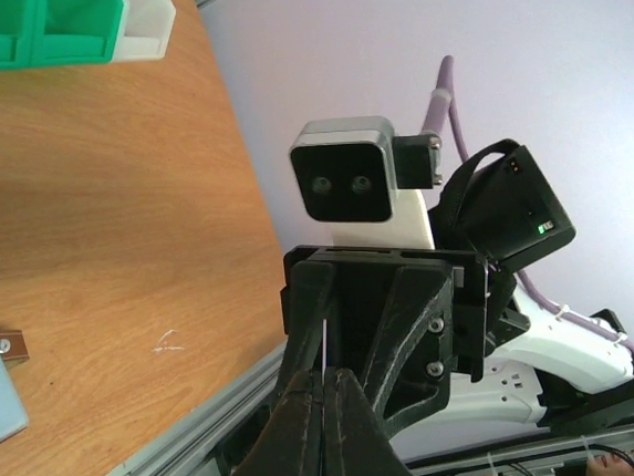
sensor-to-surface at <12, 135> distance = 37.1 cm
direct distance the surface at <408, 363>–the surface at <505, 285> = 12.7 cm
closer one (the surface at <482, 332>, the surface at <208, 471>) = The surface at <482, 332>
